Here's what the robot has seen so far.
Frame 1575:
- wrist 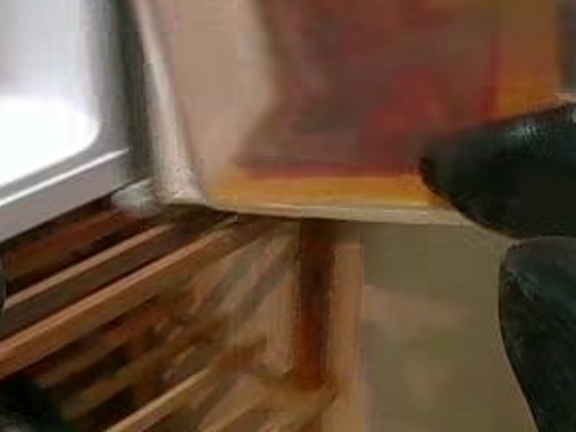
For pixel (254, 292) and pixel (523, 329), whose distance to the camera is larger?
Between pixel (254, 292) and pixel (523, 329), the one lying at greater depth is pixel (254, 292).

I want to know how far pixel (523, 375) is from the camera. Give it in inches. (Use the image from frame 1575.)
Along the camera's viewing axis, pixel (523, 375) is 3.8 in out.

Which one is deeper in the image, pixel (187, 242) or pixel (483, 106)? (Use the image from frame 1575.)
Of pixel (483, 106) and pixel (187, 242), the more distant from the viewpoint is pixel (187, 242).

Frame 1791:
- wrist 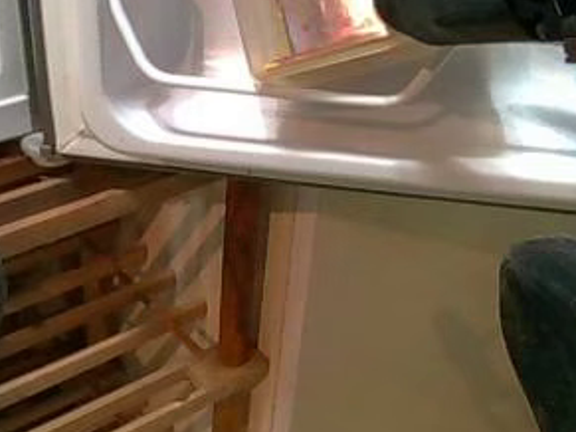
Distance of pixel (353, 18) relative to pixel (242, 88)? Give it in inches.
In the real scene, pixel (242, 88) and pixel (353, 18) are separated by 2.0 in, point to point.

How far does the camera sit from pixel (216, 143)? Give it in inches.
The z-distance from the camera to pixel (216, 143) is 11.5 in.

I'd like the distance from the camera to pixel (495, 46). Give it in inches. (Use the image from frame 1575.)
Along the camera's viewing axis, pixel (495, 46) is 5.7 in out.

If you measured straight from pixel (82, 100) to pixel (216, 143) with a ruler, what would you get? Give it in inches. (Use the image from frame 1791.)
The segment joining pixel (82, 100) and pixel (216, 143) has a length of 2.1 in.

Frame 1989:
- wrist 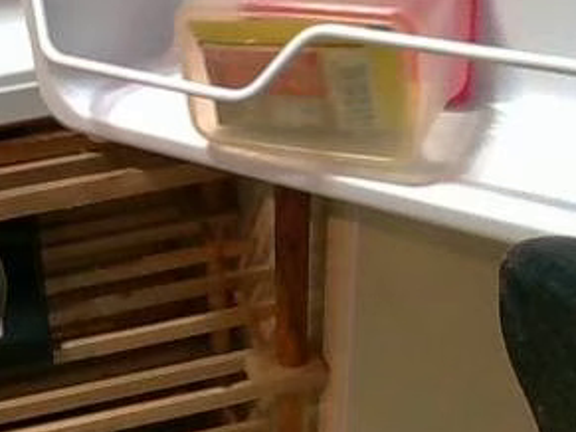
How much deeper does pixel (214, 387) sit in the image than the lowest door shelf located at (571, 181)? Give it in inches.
The difference in camera distance, pixel (214, 387) minus the lowest door shelf located at (571, 181), is 13.7 in.

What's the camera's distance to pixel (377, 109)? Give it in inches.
The distance between the lens and pixel (377, 109) is 9.7 in.

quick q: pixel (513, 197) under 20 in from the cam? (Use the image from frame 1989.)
Yes

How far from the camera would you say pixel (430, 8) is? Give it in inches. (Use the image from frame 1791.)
Pixel (430, 8) is at a depth of 8.6 in.

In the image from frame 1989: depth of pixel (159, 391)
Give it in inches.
From the lens, pixel (159, 391) is about 23.1 in away.

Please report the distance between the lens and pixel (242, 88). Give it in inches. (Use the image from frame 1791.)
The z-distance from the camera to pixel (242, 88) is 11.6 in.

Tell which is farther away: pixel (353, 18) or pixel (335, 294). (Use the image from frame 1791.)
Checking pixel (353, 18) against pixel (335, 294), the farther from the camera turns out to be pixel (335, 294).

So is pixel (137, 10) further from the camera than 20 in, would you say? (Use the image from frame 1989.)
No

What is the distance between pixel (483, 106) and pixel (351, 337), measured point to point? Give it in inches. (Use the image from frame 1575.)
Going straight from pixel (483, 106) to pixel (351, 337) covers 17.2 in.

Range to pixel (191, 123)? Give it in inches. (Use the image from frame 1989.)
Relative to the camera, pixel (191, 123) sits at a depth of 11.4 in.

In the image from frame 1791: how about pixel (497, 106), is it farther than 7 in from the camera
Yes

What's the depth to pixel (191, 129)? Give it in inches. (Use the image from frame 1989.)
The distance from the camera to pixel (191, 129) is 11.3 in.

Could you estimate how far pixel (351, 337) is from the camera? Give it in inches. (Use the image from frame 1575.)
The photo places pixel (351, 337) at a depth of 22.7 in.

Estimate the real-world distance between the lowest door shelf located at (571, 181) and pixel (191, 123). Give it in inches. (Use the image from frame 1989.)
Measured in 3D, the distance from the lowest door shelf located at (571, 181) to pixel (191, 123) is 4.9 in.

